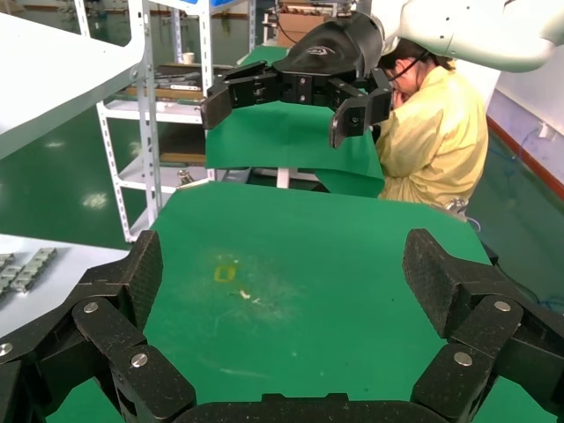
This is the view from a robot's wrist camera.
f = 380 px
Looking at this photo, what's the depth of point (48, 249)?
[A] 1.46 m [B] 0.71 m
[B]
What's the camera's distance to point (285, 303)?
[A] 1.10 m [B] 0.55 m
[B]
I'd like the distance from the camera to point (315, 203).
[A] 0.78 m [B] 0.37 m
[A]
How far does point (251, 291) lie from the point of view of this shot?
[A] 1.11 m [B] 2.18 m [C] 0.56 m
[C]
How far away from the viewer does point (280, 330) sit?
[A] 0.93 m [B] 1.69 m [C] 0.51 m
[C]
